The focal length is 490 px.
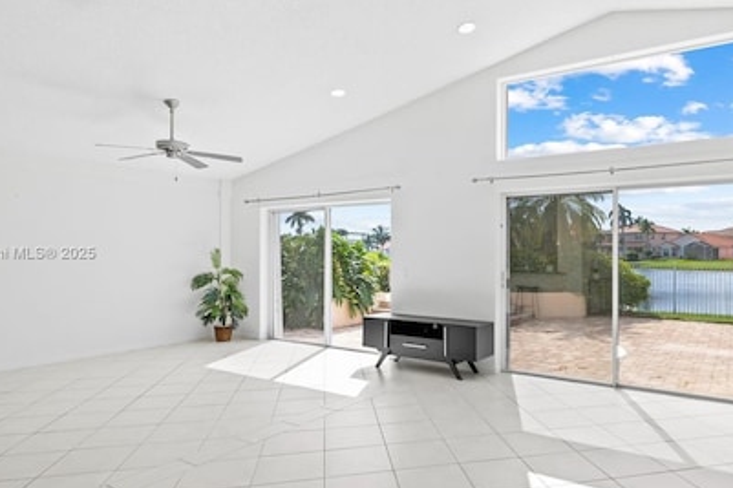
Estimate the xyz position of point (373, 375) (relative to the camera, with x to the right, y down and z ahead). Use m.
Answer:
(0.11, 1.36, 5.08)

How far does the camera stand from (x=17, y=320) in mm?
6000

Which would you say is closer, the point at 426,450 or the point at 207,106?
the point at 426,450

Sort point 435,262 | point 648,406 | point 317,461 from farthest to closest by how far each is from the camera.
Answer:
point 435,262
point 648,406
point 317,461

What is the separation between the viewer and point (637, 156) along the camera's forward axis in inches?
159

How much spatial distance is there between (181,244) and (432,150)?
13.0 ft

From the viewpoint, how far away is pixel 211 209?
775 centimetres

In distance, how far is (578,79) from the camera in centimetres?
454

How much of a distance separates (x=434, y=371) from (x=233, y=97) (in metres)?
3.37

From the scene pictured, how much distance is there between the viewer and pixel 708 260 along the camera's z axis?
3767 millimetres

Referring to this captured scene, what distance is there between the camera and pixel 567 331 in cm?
458

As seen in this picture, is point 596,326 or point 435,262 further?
point 435,262

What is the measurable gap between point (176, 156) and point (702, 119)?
4674 mm

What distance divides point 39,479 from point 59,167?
424 cm

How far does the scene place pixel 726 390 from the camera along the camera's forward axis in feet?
12.1

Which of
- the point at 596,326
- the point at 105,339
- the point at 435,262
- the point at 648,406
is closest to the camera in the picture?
the point at 648,406

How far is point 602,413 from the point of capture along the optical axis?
3.54 metres

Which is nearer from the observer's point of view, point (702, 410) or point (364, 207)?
point (702, 410)

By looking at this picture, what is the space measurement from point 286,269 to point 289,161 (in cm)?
156

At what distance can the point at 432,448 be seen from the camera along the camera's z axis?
312cm

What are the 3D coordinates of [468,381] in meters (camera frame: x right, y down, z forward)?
(1.03, 1.35, 4.68)

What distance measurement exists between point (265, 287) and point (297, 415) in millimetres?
3785

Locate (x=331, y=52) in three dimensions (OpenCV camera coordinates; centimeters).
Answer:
(-26, -164, 434)
